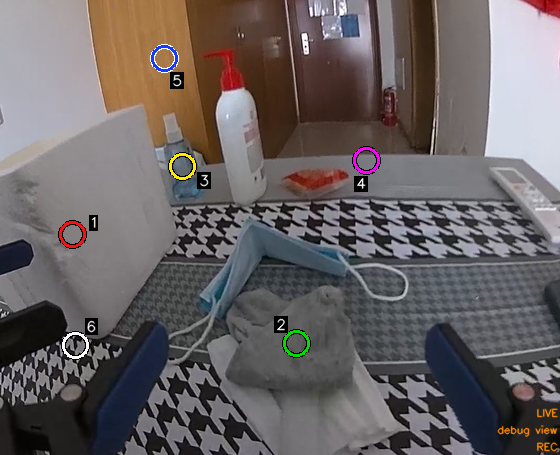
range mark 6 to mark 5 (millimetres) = 1426
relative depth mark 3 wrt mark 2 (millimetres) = 249
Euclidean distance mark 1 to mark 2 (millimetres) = 179
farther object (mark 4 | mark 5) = mark 5
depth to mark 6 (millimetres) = 232
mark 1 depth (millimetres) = 203
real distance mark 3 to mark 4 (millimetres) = 286
